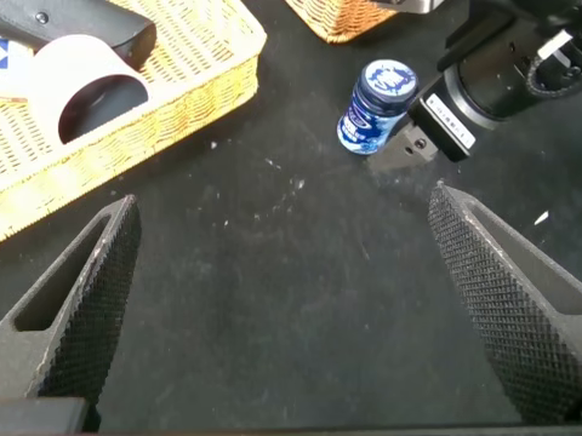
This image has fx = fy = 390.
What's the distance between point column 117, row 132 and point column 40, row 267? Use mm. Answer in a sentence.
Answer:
Point column 40, row 267 lies at a distance from point column 117, row 132 of about 129 millimetres.
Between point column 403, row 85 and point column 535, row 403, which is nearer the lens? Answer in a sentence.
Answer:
Of point column 535, row 403 and point column 403, row 85, nearest the camera position is point column 535, row 403.
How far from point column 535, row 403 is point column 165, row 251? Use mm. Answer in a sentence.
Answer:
As the crow flies, point column 165, row 251 to point column 535, row 403 is 289 millimetres.
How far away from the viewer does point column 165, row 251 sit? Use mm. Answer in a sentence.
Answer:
The distance from the camera to point column 165, row 251 is 326 millimetres.
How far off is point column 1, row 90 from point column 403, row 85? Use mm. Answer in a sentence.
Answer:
Point column 403, row 85 and point column 1, row 90 are 346 millimetres apart.
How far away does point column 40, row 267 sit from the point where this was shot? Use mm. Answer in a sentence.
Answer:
Point column 40, row 267 appears at a camera distance of 305 millimetres.
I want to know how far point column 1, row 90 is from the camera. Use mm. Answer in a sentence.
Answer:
The camera sees point column 1, row 90 at a depth of 323 millimetres.
